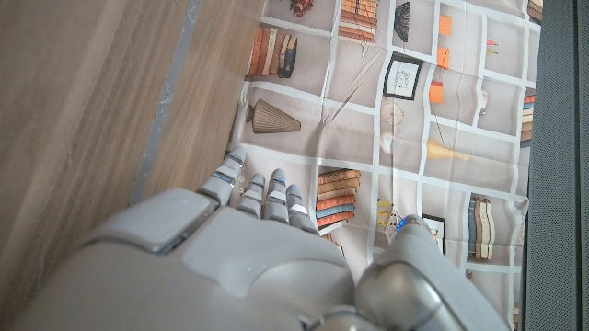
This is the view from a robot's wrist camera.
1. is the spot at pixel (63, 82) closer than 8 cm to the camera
No
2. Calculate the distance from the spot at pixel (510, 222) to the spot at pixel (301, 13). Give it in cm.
79.2 cm
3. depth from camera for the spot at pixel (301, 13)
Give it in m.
0.539 m
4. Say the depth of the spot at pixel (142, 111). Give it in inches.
7.0 in
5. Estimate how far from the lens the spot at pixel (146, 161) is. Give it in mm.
196 mm
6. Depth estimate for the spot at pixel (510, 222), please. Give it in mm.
582 mm
